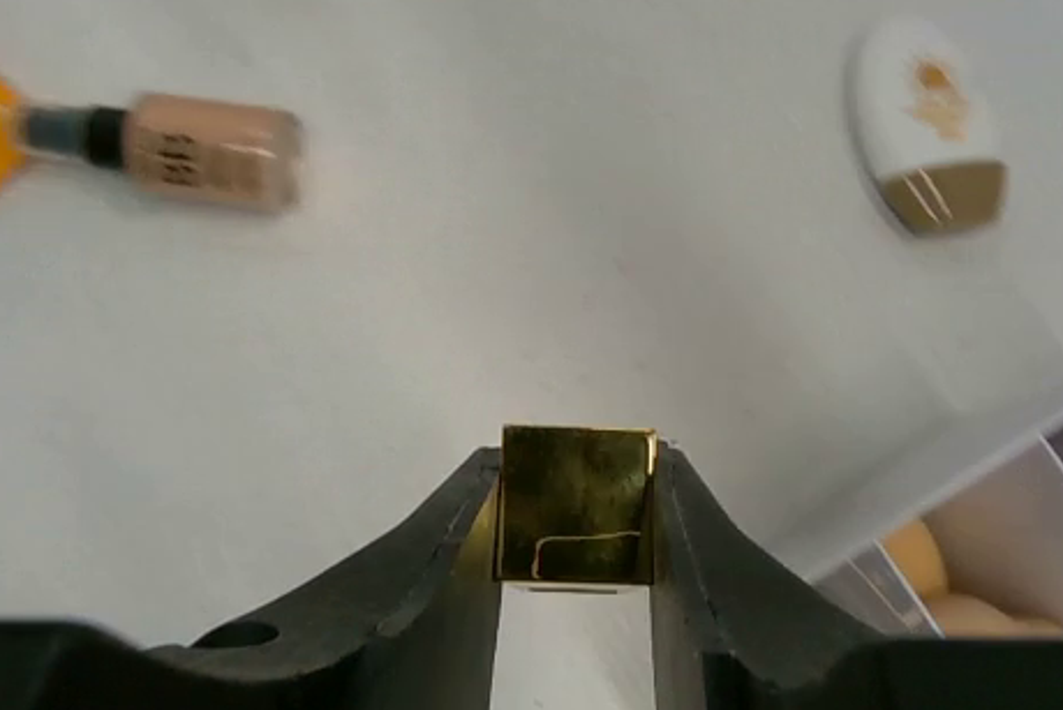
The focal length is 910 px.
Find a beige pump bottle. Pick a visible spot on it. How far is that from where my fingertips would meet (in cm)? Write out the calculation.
Where the fingertips would meet: at (579, 468), depth ≈ 14.9 cm
Beige pump bottle: at (209, 151), depth ≈ 31.3 cm
Ahead = object depth - fingertip depth = 31.3 - 14.9 = 16.4 cm
Right of the fingertips ≈ -13.6 cm
Down from the fingertips ≈ -9.2 cm
Total distance = sqrt(ahead^2 + right^2 + down^2) = sqrt(16.4^2 + (-13.6)^2 + (-9.2)^2) = 23.2 cm
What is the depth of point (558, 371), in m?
0.352
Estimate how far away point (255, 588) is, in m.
0.320
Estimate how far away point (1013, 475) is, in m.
0.274
